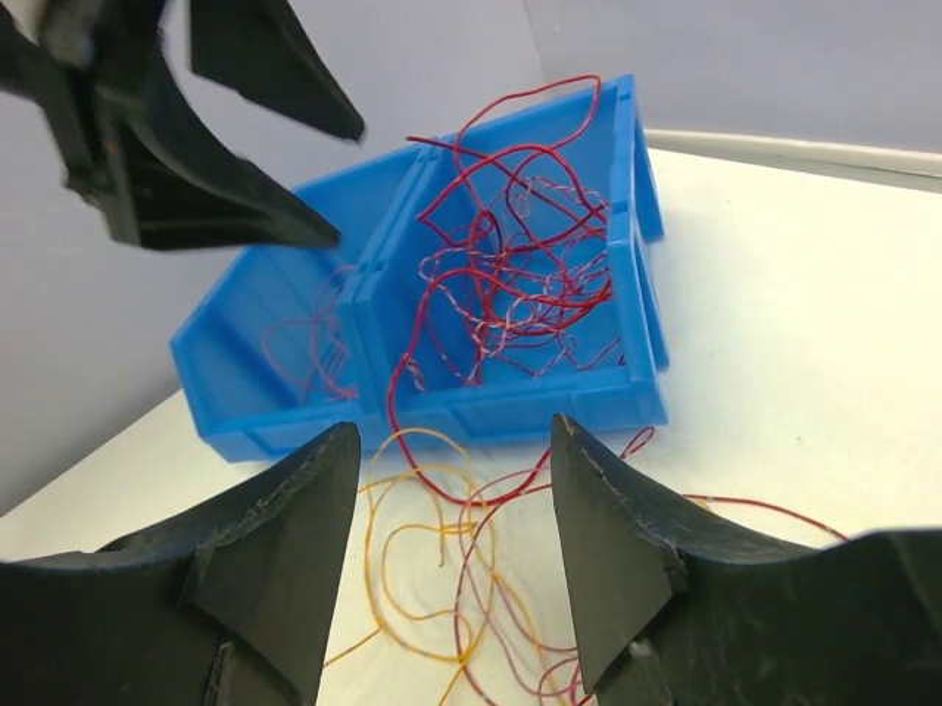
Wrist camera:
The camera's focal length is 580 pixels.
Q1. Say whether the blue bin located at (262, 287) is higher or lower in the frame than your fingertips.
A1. Higher.

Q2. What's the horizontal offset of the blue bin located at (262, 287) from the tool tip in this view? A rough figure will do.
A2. Left: 0.16m.

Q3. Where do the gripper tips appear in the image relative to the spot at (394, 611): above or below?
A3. Above.

